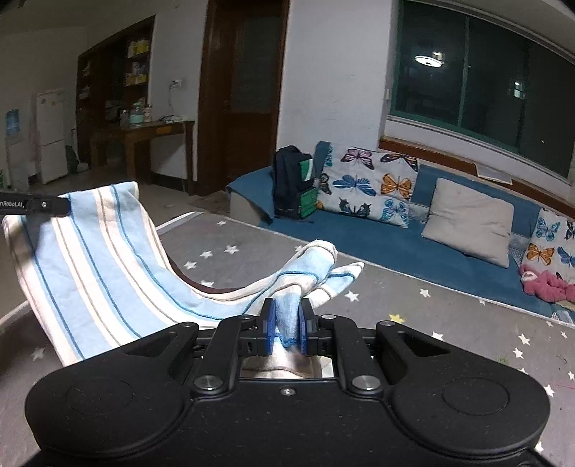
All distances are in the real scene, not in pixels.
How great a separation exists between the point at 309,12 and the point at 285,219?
5.396 feet

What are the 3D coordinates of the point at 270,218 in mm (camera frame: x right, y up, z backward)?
(-90, 108, -1322)

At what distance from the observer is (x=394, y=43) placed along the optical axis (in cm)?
158.0

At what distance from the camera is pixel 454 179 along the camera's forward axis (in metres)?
1.532

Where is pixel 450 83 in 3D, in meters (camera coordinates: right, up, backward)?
(1.490, 1.451, -1.851)

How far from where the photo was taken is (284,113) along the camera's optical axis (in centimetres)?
199.2

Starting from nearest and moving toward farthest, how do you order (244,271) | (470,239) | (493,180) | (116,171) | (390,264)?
(244,271) < (390,264) < (470,239) < (493,180) < (116,171)

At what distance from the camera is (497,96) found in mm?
1682

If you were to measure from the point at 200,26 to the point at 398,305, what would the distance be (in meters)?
2.797

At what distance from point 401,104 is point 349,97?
779 mm

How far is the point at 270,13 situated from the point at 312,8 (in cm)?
63.6

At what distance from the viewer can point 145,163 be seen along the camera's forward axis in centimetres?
281.7

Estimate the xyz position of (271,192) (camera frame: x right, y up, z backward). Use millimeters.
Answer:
(-91, 248, -1379)

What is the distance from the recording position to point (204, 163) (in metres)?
2.513

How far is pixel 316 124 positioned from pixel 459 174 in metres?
1.132

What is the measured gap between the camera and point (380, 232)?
143.9 centimetres

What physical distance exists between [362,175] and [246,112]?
140.8 centimetres

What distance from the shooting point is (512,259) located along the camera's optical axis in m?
1.311

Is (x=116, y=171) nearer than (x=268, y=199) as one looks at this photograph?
No

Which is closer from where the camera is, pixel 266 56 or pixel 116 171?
pixel 266 56

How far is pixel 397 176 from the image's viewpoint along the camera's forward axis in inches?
61.68

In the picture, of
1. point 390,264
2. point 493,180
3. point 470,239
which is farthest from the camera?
point 493,180

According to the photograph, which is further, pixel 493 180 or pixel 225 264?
pixel 493 180
